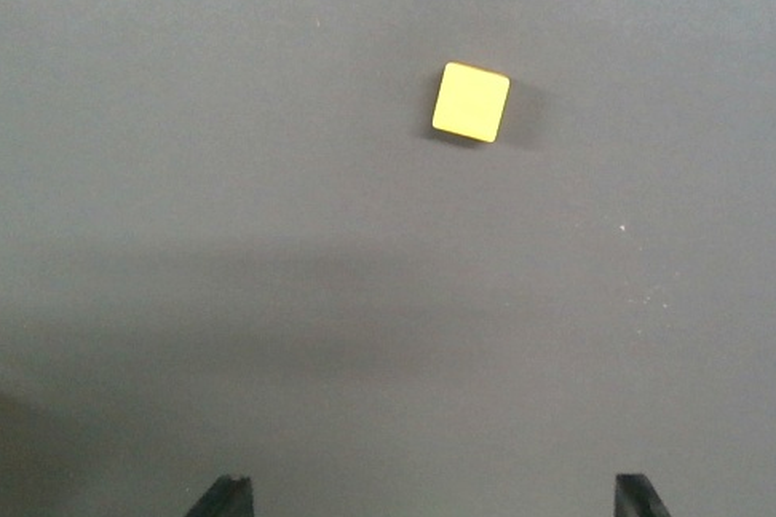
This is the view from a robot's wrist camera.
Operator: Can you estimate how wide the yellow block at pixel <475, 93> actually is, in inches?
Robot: approximately 1.9 inches
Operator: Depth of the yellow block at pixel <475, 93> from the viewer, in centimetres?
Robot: approximately 46.5 centimetres
